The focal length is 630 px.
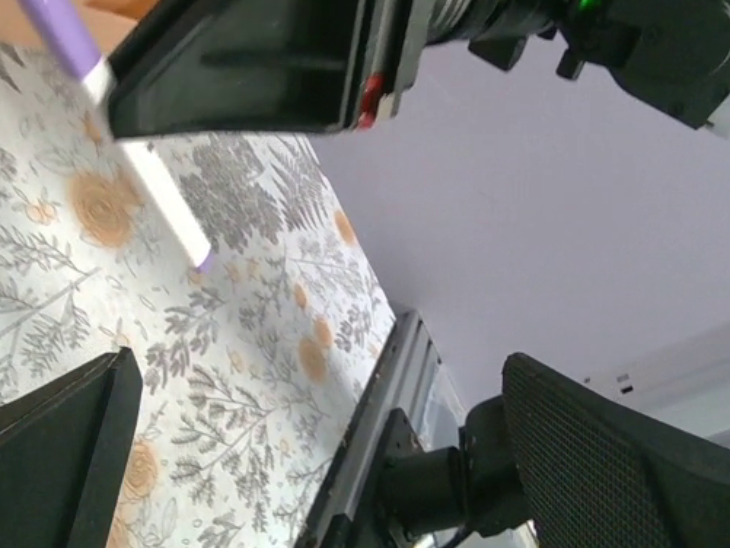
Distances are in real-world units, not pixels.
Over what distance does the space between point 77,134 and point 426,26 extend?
225 mm

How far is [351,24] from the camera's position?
20.2cm

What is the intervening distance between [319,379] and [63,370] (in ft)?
0.822

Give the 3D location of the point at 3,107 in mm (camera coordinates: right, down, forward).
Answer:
(-181, -84, 302)

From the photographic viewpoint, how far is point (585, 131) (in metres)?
0.711

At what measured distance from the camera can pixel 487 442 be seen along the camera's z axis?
18.77 inches

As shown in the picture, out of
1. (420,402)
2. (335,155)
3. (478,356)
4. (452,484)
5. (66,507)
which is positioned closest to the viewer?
(66,507)

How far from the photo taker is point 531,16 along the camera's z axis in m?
0.268

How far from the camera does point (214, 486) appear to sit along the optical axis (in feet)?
1.122

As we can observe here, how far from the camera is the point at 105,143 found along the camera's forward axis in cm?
36.4

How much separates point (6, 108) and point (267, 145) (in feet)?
0.972

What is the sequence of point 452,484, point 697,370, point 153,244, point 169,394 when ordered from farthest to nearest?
point 452,484
point 697,370
point 153,244
point 169,394

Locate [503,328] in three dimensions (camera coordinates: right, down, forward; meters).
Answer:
(0.174, 0.070, 0.807)

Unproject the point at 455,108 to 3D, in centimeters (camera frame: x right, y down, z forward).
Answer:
(10.2, -18.8, 72.4)

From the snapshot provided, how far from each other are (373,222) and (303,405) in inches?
14.30

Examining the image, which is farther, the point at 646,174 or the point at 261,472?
the point at 646,174

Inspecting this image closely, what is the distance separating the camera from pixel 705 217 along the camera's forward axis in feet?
2.362

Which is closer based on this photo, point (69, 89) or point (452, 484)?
point (69, 89)

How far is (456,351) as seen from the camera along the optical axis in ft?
2.720

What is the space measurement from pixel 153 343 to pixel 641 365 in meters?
0.324

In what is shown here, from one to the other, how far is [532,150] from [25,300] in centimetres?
58.9

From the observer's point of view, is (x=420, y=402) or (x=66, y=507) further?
(x=420, y=402)

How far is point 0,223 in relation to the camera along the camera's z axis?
275 mm
